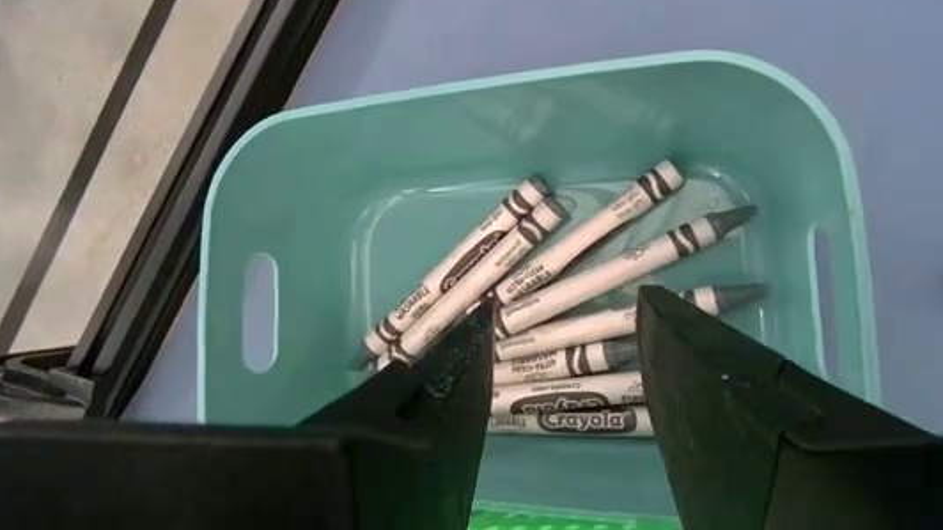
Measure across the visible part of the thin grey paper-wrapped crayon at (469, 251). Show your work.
Physical size ≈ 8.8 cm
Opposite edges: (354, 363), (542, 181)
Size in the image = √((542 − 354)² + (363 − 181)²) = 262 px
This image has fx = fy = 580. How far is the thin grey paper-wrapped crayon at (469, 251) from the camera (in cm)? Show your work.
Distance from the camera = focal length × physical size ÷ size in the image = 580 × 8.8 ÷ 262 = 19.5 cm
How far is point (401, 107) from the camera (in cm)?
14.3
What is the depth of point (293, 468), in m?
0.04
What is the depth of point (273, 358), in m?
0.17
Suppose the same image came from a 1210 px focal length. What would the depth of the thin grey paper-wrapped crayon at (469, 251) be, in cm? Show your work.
Distance from the camera = focal length × physical size ÷ size in the image = 1210 × 8.8 ÷ 262 = 40.6 cm
